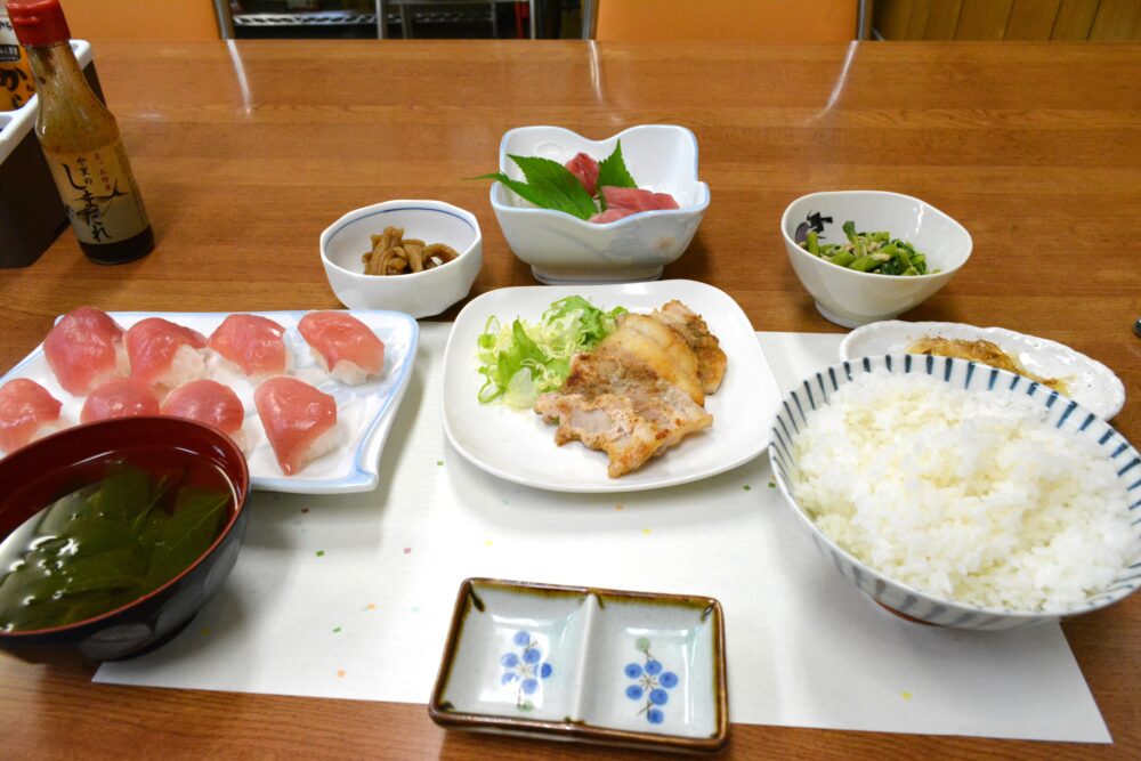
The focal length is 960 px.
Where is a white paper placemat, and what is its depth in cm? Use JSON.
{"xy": [684, 536], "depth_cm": 44.8}
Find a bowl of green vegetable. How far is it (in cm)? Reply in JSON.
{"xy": [872, 252], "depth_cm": 56.8}
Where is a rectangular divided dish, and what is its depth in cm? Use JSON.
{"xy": [585, 665], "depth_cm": 37.5}
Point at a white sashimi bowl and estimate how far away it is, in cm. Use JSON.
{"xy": [614, 239], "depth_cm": 56.9}
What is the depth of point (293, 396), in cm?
46.1
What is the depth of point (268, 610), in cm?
41.9
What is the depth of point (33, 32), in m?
0.51
